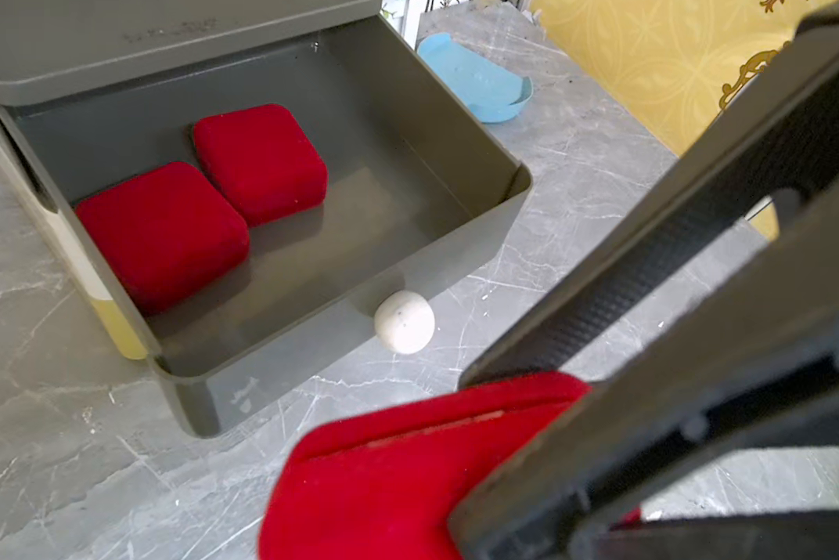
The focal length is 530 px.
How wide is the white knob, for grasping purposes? About 0.027 metres across.
